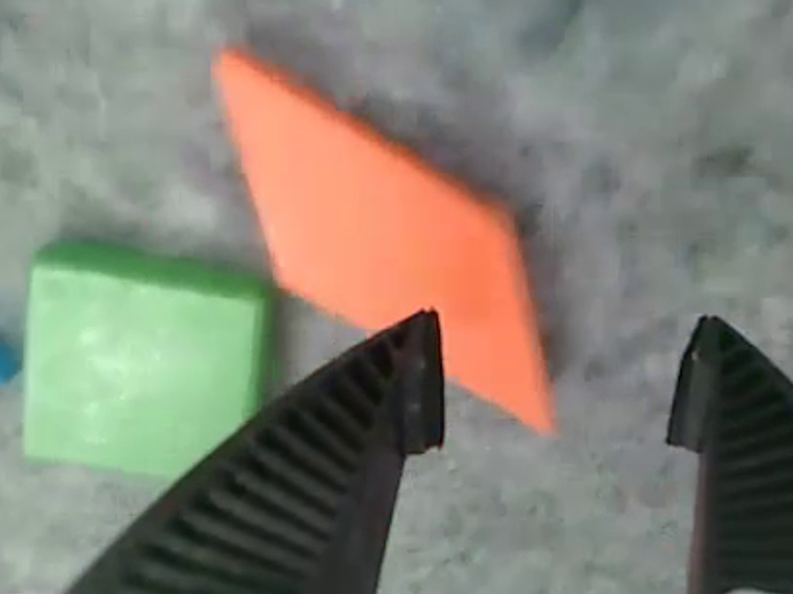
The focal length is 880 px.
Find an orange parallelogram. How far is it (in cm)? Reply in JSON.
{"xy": [378, 234], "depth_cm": 12.7}
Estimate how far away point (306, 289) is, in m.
0.129
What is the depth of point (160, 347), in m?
0.133
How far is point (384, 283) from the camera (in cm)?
12.9
